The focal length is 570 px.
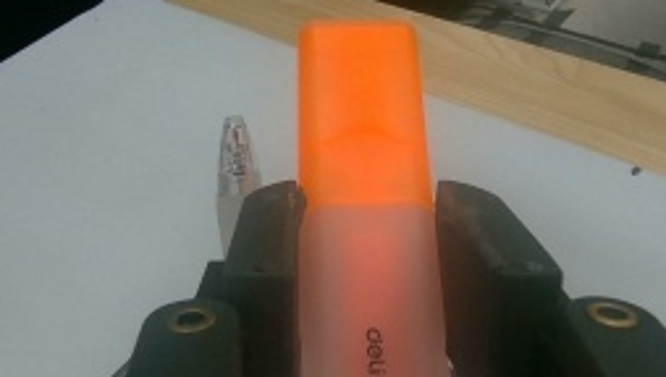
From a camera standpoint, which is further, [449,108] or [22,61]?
[22,61]

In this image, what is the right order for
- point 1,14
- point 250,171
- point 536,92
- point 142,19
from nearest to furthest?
1. point 250,171
2. point 536,92
3. point 142,19
4. point 1,14

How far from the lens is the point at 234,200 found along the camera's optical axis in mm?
117

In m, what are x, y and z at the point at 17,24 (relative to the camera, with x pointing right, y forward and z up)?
(-0.345, 0.631, 0.178)

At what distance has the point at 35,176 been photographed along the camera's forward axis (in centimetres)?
32.7

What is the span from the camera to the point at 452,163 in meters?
0.30

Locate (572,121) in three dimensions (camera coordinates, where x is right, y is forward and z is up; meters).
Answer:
(0.140, 0.337, 0.039)

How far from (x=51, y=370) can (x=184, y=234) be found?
8.6 centimetres

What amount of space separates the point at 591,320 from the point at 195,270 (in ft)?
0.72

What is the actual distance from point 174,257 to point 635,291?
0.675 feet

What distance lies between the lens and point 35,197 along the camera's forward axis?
0.31m

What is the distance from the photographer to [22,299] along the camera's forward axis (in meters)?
0.27

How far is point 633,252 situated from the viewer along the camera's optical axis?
246 mm

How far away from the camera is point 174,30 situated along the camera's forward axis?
423 mm

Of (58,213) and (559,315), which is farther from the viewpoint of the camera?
(58,213)

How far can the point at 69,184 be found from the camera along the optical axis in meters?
0.32

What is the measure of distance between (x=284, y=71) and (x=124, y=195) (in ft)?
0.42

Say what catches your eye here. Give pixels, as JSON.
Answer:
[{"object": "orange highlighter", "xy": [365, 184]}]
